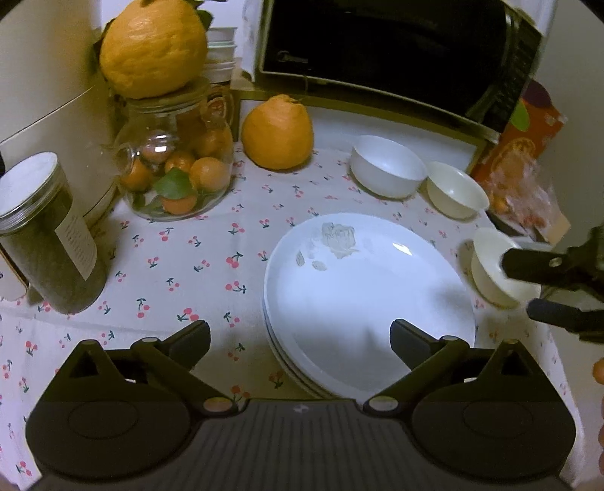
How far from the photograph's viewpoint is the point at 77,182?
186 millimetres

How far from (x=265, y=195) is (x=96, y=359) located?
267 millimetres

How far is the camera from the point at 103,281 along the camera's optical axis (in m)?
0.20

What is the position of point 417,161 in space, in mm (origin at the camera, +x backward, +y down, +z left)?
(-366, -137, -171)

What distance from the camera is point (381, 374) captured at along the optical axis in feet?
0.62

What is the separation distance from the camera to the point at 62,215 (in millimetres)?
137

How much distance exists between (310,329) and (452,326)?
0.12 meters

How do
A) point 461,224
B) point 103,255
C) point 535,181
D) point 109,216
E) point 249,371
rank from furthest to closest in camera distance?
point 535,181 > point 461,224 > point 109,216 > point 103,255 > point 249,371

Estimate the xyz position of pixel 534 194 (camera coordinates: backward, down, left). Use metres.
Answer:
(-0.505, -0.155, -0.586)

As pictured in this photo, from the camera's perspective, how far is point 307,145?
0.33 meters

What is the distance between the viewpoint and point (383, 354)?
0.657 ft

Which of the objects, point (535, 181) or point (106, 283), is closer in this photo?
point (106, 283)

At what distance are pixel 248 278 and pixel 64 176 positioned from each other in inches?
6.86

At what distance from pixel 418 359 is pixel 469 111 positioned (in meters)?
0.43

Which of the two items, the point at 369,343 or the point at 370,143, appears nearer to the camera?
the point at 369,343

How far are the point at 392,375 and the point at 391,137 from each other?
0.40 metres

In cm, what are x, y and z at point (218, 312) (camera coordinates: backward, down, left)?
(-21.3, 4.5, 6.5)

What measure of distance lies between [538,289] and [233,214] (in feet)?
1.21

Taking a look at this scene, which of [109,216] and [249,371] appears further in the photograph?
[109,216]

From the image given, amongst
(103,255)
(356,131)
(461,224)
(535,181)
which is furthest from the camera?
(535,181)

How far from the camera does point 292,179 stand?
34.7 centimetres

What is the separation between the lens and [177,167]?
26.1 cm

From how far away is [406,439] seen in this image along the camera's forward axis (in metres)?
0.05
